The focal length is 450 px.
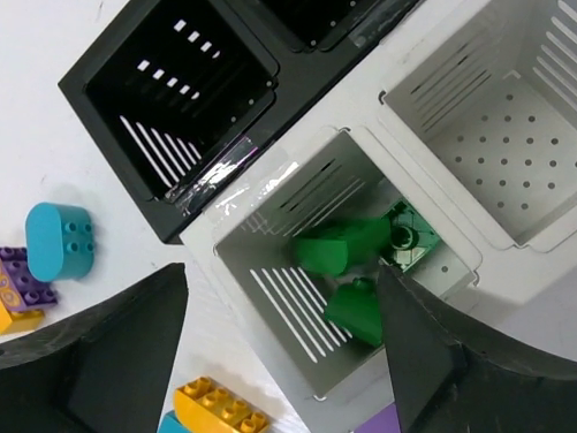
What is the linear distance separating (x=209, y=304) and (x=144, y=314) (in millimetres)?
230

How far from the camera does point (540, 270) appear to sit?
146mm

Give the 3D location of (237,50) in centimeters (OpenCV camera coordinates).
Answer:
(-3.0, -10.0, 27.3)

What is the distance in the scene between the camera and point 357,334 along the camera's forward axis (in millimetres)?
228

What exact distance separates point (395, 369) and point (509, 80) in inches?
7.87

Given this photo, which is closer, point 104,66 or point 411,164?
point 411,164

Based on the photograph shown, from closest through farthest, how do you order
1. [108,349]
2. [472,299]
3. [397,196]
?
1. [108,349]
2. [472,299]
3. [397,196]

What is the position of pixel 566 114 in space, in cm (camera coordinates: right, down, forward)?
(14.8, -5.4, 23.5)

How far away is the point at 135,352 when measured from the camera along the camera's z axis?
10.6cm

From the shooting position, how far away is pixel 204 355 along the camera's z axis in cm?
33.5

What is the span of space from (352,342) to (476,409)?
166 mm

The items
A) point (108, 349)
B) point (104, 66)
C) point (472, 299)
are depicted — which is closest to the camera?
point (108, 349)

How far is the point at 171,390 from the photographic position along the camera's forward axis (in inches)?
13.48

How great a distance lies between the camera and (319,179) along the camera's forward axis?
0.664ft

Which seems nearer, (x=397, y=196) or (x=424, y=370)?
(x=424, y=370)

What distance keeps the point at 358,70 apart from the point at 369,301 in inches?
4.52

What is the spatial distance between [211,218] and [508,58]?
0.553ft

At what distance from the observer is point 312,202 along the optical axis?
0.224 metres

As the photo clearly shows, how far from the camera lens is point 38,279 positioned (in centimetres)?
35.8

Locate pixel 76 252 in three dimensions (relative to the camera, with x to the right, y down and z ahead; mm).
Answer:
(-168, 29, 361)

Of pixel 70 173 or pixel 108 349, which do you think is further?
pixel 70 173

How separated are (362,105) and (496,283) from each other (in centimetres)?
8.1

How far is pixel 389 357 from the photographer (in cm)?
12.9
